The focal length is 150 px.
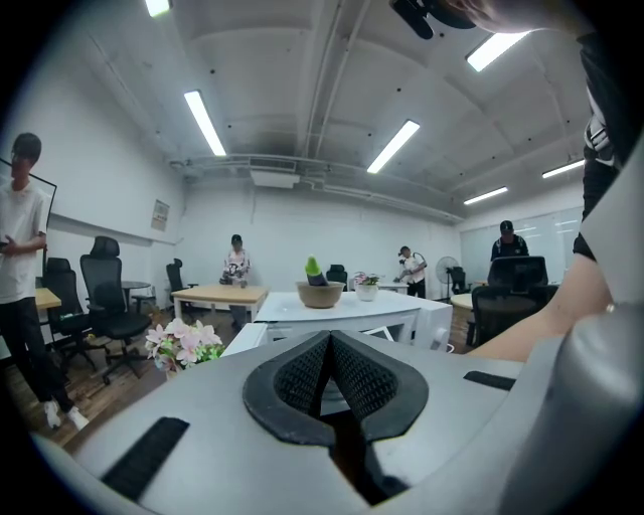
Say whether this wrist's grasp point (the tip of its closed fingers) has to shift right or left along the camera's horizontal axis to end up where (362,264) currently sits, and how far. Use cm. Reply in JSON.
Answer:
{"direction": "right", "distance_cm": 89.4}

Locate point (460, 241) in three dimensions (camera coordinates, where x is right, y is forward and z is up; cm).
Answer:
(493.5, 449.8, 55.4)

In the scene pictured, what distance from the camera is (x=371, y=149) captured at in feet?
9.33

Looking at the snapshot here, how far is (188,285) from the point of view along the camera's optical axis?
8.417 feet

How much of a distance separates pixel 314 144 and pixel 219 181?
235.1cm

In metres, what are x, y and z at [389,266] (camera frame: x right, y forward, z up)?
(1.681, 3.808, -0.239)

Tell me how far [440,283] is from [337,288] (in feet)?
17.87

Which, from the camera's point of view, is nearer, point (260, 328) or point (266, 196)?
point (260, 328)

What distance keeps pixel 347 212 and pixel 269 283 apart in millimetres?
2464

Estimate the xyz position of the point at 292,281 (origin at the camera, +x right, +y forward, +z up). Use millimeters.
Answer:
(-727, 3245, -529)

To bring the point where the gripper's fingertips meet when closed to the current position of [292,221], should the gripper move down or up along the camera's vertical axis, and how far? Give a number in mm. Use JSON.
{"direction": "up", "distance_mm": 845}

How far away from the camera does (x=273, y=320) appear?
0.770 ft

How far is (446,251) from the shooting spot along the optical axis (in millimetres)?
4376

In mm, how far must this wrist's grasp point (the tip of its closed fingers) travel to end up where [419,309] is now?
340

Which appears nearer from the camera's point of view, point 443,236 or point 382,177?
point 382,177

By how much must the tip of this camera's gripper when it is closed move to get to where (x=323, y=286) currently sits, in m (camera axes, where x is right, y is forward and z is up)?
(-0.012, 0.187, -0.005)

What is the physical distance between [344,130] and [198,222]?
3622 millimetres

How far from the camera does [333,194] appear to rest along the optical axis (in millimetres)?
3586

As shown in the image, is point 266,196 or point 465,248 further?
point 465,248

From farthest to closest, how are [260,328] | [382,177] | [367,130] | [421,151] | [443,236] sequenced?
[443,236]
[382,177]
[421,151]
[367,130]
[260,328]

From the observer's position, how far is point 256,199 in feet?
10.36

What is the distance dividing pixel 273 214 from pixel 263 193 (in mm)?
577

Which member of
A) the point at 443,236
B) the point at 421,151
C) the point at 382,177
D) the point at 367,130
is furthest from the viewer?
the point at 443,236

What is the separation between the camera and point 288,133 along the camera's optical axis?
90.53 inches

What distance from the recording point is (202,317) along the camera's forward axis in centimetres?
237.1

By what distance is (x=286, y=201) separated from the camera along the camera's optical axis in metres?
3.32

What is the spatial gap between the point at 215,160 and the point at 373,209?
3880 mm
